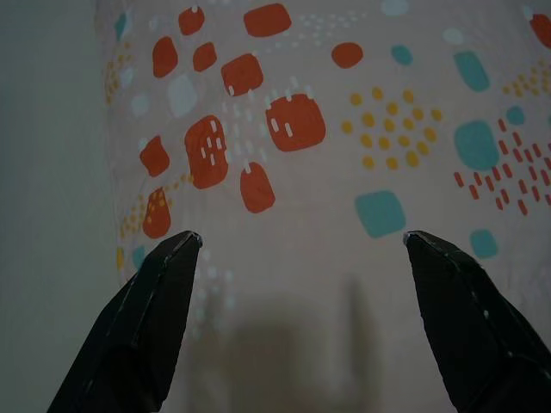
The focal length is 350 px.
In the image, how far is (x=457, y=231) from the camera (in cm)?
20.2

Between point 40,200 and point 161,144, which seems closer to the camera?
point 161,144

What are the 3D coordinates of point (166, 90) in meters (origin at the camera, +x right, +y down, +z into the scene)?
(-0.080, -0.081, 0.248)

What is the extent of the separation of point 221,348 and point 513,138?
0.22 m

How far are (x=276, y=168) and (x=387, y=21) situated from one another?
0.417 ft

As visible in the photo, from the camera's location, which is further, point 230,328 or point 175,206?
point 175,206

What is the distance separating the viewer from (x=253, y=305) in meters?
0.20

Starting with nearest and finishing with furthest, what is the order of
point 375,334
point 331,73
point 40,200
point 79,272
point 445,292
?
1. point 445,292
2. point 375,334
3. point 331,73
4. point 79,272
5. point 40,200

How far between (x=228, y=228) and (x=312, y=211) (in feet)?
0.17

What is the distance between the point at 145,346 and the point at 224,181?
15.4 cm

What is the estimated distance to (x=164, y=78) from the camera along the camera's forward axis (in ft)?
0.83

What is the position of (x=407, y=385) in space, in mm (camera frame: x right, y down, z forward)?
(72, 102, 195)

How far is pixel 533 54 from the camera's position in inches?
9.40

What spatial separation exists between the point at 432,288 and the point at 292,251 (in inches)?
4.50

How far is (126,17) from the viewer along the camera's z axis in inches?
11.93

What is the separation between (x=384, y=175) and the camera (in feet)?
0.67

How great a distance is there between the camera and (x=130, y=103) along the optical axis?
0.892 feet

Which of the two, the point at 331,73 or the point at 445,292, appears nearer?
the point at 445,292

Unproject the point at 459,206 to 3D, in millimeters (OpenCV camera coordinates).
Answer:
(106, 2, 204)

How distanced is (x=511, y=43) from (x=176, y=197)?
252mm

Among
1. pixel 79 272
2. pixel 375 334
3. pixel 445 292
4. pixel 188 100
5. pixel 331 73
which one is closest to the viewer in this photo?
pixel 445 292

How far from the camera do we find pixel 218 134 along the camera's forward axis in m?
0.22

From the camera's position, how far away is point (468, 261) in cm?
8.3
